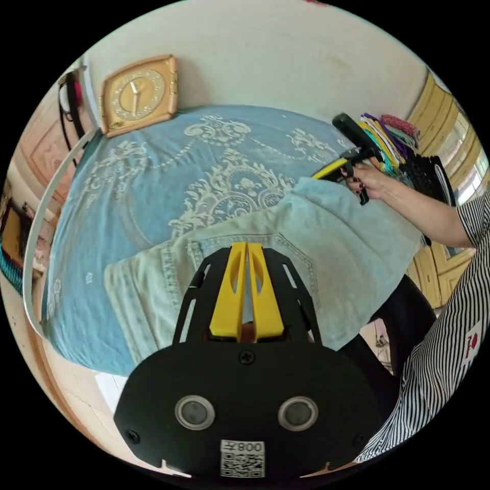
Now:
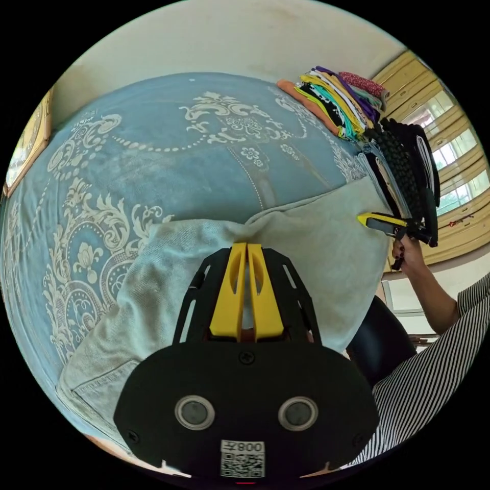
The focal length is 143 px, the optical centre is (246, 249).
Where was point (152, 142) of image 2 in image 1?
[279, 149]
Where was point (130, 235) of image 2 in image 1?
[278, 184]
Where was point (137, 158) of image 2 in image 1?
[274, 155]
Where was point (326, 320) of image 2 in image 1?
[375, 255]
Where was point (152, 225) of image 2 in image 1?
[290, 184]
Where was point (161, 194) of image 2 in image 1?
[292, 174]
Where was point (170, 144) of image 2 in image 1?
[289, 154]
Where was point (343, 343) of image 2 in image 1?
[386, 284]
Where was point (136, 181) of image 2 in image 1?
[277, 164]
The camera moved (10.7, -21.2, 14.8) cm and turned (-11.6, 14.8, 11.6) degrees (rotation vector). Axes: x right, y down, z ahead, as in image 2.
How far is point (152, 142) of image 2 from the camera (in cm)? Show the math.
Same point in image 1: (279, 149)
Lens distortion: too large to triangulate
Depth ≈ 17.9 cm
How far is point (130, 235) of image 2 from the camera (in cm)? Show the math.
Same point in image 1: (278, 184)
Lens distortion: too large to triangulate
Depth ≈ 14.8 cm
